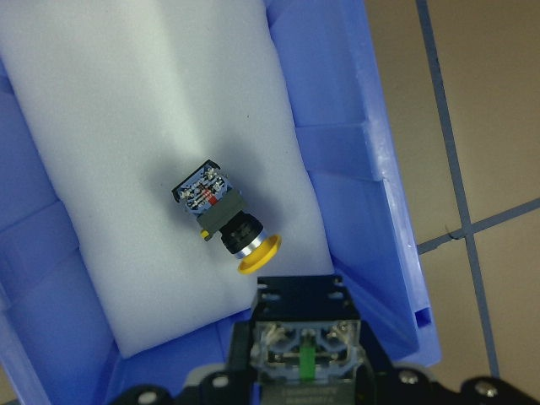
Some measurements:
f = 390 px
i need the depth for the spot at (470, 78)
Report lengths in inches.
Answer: Somewhere near 13.6 in.
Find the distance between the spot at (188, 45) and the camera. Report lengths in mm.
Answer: Roughly 267 mm.
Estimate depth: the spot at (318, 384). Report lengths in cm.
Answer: Somewhere near 13.1 cm.
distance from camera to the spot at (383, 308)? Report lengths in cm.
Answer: I'd estimate 24.8 cm.
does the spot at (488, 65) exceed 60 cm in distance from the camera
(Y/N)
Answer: N
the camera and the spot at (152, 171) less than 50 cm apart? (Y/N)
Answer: Y
